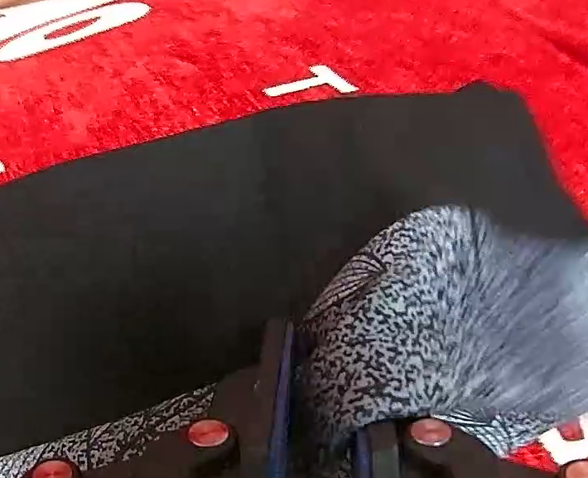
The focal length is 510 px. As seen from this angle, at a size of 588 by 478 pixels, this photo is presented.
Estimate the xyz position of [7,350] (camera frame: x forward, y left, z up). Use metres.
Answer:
(0.146, 0.095, -0.038)

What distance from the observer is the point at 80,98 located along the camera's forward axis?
0.258m

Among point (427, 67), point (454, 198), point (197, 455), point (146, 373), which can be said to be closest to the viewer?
point (197, 455)

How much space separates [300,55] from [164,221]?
14.7 centimetres

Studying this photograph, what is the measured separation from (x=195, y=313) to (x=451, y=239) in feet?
0.276

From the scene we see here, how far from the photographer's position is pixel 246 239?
0.555 feet

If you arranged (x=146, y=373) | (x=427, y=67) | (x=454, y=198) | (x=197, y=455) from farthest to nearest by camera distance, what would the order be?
(x=427, y=67)
(x=454, y=198)
(x=146, y=373)
(x=197, y=455)

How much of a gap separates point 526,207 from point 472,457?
13.0 cm

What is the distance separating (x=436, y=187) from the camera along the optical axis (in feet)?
0.585

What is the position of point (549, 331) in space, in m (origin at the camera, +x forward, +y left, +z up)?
(0.153, -0.085, -0.032)

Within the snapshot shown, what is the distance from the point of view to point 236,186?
0.182 meters

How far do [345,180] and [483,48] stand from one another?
0.589 ft

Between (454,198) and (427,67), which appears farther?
(427,67)

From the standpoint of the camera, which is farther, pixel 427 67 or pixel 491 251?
pixel 427 67

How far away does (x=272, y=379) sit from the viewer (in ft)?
0.312

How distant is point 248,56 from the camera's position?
0.902 ft

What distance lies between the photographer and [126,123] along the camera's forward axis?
23.9 cm

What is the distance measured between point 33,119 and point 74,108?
25 mm

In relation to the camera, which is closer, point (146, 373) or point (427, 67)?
point (146, 373)

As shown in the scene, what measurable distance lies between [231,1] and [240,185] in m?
0.212

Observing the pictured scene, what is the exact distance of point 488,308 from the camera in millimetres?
152

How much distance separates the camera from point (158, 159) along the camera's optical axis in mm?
191

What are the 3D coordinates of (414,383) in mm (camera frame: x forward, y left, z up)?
(100, -24, -30)
